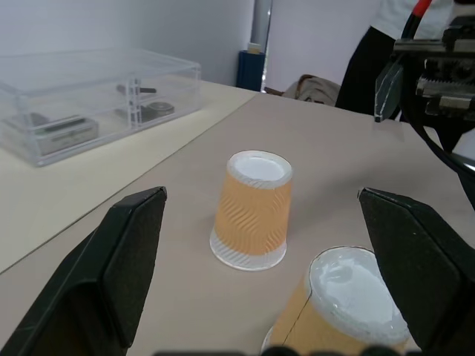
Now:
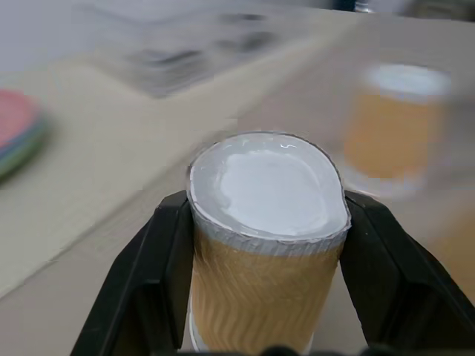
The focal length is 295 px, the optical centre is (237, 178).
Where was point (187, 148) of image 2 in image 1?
[59, 225]
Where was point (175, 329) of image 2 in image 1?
on the gripper
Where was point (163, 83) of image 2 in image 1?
[44, 151]
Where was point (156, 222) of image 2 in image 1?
on the gripper
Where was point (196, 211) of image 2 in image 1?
moved
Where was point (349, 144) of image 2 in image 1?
[218, 221]
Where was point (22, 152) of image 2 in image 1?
out of view
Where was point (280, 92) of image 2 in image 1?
[171, 163]
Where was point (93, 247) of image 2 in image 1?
out of view
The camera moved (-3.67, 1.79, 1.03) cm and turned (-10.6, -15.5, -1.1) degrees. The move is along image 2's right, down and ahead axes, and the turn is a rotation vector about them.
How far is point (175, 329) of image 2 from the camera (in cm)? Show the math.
Same point in image 1: it moves with the camera, so can't triangulate
Estimated depth ≈ 6.7 cm
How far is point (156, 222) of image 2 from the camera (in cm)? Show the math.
Same point in image 1: it moves with the camera, so can't triangulate
Estimated depth ≈ 7.6 cm
